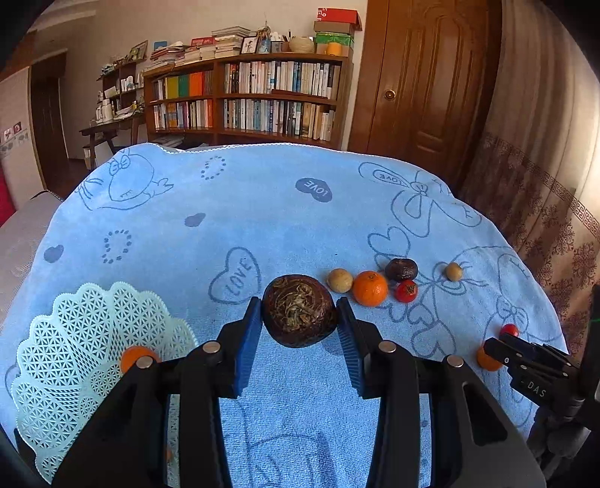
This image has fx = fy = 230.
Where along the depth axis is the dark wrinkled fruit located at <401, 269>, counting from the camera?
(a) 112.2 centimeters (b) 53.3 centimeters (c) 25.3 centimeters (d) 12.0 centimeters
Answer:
(c) 25.3 centimeters
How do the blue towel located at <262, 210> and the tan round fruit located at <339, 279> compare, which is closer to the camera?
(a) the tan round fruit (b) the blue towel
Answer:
(a) the tan round fruit
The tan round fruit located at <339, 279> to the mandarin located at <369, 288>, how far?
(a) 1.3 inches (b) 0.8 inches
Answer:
(a) 1.3 inches
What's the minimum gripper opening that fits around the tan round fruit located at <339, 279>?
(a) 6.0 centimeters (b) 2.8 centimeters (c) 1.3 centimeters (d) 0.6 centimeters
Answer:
(b) 2.8 centimeters
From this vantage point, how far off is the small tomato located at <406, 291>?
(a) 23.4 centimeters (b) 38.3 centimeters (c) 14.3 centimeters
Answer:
(a) 23.4 centimeters
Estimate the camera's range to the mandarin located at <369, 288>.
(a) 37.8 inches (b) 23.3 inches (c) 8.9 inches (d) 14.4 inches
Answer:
(c) 8.9 inches
